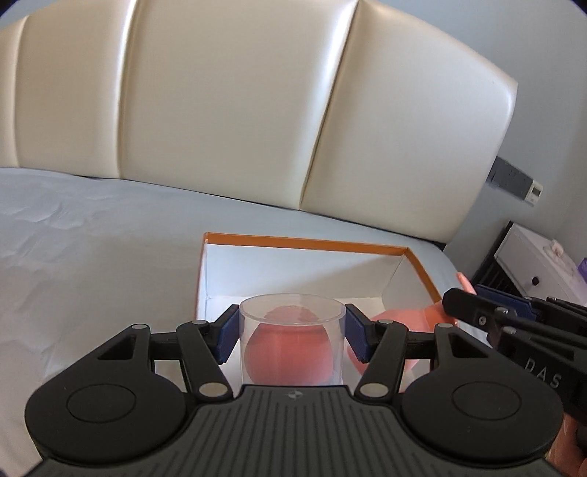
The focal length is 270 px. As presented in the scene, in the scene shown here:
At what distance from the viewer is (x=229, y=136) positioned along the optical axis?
1.746 feet

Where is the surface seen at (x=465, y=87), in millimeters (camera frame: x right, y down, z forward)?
(385, -364, 445)

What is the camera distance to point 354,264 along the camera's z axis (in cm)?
38.4

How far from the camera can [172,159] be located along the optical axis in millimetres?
553

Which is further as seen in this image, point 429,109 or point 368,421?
point 429,109

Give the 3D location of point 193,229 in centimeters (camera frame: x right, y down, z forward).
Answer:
(-18.8, -3.8, 49.7)

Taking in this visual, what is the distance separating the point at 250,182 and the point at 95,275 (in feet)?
1.24

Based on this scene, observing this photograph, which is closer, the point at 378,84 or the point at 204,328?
the point at 204,328

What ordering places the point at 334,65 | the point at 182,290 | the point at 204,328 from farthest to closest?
the point at 334,65 → the point at 182,290 → the point at 204,328

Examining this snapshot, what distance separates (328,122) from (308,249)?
32.3 cm

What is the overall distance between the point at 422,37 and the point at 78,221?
0.79 metres

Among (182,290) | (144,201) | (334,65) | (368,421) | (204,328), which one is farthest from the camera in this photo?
(144,201)

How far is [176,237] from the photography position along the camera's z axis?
466 millimetres

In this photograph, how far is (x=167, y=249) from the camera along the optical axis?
43.6cm

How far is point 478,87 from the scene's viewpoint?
439 mm

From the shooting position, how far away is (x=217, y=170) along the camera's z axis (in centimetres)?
57.7

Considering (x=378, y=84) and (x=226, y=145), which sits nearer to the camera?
(x=378, y=84)

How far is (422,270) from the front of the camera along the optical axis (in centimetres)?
35.6

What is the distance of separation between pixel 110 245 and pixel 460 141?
2.500ft

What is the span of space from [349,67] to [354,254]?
14.90 inches

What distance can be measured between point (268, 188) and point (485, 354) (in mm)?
577

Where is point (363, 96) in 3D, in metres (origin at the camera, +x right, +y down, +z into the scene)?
(0.143, -0.310, 0.484)

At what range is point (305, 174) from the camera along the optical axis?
0.60 meters
